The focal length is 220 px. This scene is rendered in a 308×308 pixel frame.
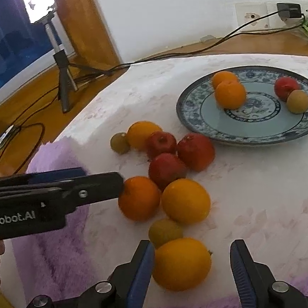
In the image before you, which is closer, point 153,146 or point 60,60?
point 153,146

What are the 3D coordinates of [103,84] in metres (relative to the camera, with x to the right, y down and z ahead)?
(-0.127, -0.171, 0.511)

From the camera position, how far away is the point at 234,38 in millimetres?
486

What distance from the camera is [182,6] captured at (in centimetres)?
47.5

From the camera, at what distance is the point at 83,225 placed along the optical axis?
197 millimetres

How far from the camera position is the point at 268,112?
0.22 meters

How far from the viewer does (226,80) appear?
23.2 centimetres

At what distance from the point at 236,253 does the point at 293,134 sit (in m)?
0.14

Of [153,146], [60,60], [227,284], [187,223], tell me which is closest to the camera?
[227,284]

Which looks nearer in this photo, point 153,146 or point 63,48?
point 153,146

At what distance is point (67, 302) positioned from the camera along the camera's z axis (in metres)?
0.07

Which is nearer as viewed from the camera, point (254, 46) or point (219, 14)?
point (254, 46)

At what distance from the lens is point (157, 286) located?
0.442 ft

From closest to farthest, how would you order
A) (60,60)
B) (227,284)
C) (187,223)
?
(227,284)
(187,223)
(60,60)

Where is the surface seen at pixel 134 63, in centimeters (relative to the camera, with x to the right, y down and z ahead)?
(-5.5, -22.6, 52.1)

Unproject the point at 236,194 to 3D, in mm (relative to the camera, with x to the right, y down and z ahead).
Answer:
(66, 32, 165)

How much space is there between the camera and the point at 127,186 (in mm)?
171

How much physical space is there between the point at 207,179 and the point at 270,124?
9.3 centimetres

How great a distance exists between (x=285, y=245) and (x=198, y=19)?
565 mm

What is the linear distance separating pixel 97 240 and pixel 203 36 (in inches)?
21.75

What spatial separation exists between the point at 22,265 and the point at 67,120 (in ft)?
1.02

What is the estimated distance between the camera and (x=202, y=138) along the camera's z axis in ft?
0.60

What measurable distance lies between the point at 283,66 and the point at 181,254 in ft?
1.11
